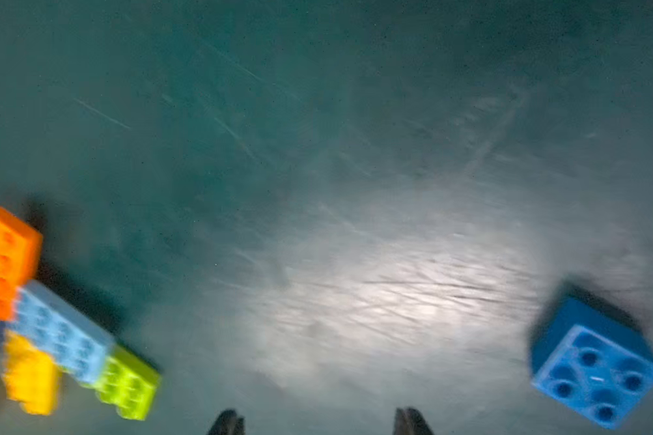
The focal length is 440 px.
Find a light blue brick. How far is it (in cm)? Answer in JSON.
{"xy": [56, 327], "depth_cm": 26.1}
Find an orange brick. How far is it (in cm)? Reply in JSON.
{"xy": [4, 254], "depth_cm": 26.0}
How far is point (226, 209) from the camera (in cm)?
22.9
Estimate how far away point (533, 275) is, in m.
0.187
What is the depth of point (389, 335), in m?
0.217
